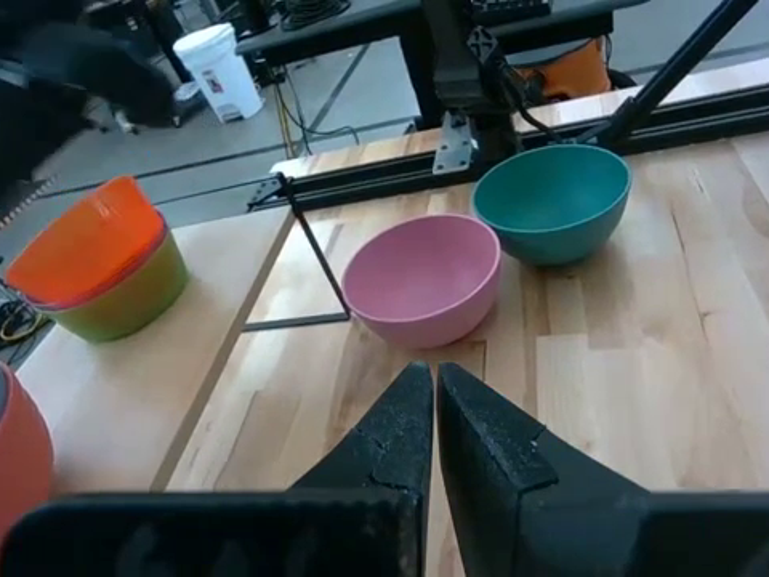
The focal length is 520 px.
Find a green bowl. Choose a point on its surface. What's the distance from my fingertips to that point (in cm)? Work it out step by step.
Where the fingertips would meet: at (434, 384), depth: about 11.0 cm
Green bowl: at (125, 297), depth: about 37.6 cm
Forward = object depth - fingertip depth = 37.6 - 11.0 = 26.6 cm
Right of the fingertips: about -19.9 cm
Down from the fingertips: about -1.7 cm
Distance = sqrt(forward^2 + right^2 + down^2) = sqrt(26.6^2 + (-19.9)^2 + (-1.7)^2) = 33.3 cm
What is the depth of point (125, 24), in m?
4.255
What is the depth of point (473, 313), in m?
0.441
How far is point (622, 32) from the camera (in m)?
2.872
